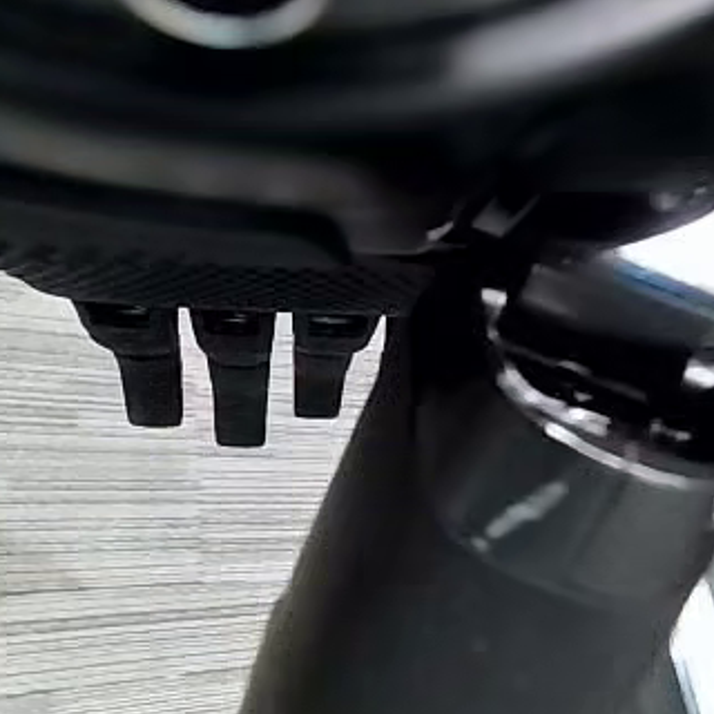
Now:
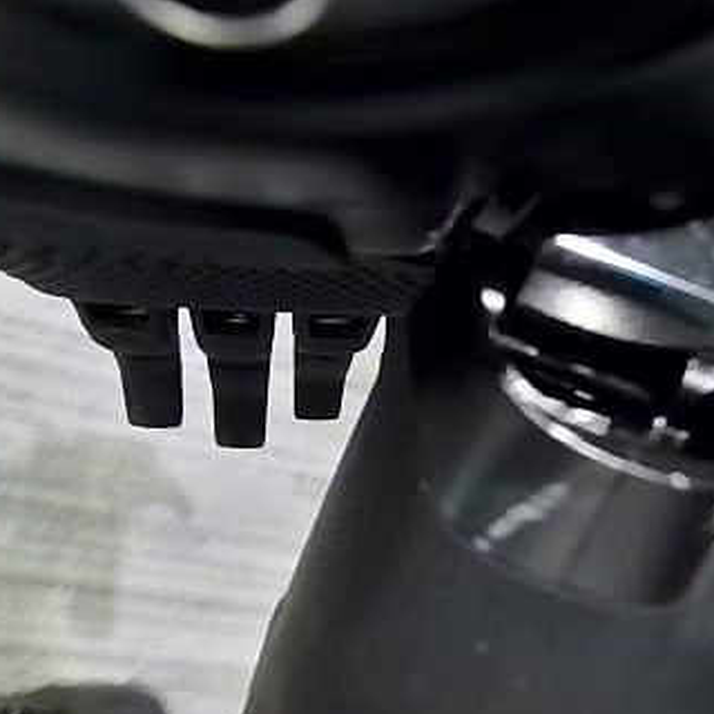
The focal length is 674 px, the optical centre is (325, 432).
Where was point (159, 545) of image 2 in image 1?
hidden
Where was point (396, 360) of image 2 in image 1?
on the gripper
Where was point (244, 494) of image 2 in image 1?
hidden
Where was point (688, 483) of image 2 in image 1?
on the gripper
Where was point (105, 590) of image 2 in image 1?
hidden
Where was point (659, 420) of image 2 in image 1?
on the gripper
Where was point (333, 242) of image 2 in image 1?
on the gripper
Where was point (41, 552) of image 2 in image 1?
hidden
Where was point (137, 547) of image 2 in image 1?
hidden
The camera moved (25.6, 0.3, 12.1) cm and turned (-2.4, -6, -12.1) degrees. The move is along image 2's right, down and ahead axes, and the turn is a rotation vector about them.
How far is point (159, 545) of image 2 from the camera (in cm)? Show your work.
In image 1: hidden, so can't triangulate
Depth by eye ≈ 58.2 cm
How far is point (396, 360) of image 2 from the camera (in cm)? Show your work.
In image 1: it moves with the camera, so can't triangulate
Depth by eye ≈ 7.5 cm
